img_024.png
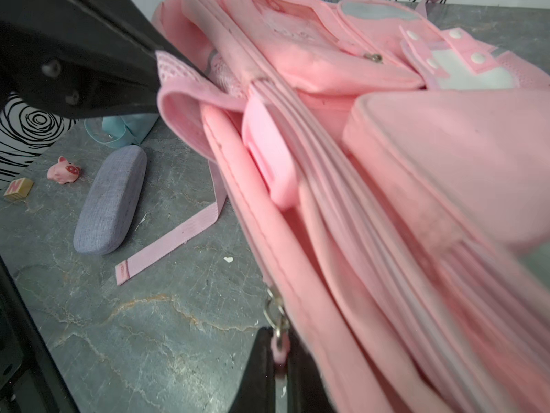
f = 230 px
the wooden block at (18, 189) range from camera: 15.7 inches.
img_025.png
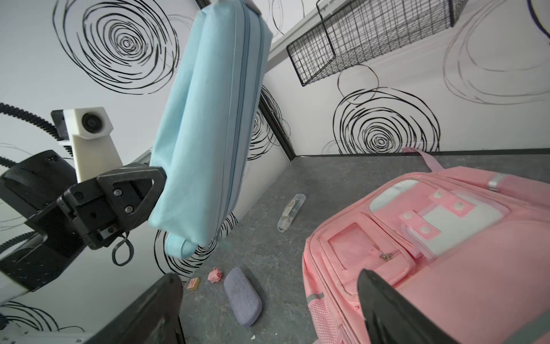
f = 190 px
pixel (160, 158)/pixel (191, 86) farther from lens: Pixel (160, 158).
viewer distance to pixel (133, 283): 25.6 inches.
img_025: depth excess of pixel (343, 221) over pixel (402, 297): 13.0 inches.
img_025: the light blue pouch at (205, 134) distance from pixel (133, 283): 28.9 inches.
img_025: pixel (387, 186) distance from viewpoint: 16.9 inches.
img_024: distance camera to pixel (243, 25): 4.8 inches.
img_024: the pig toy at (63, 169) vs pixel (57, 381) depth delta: 4.9 inches.
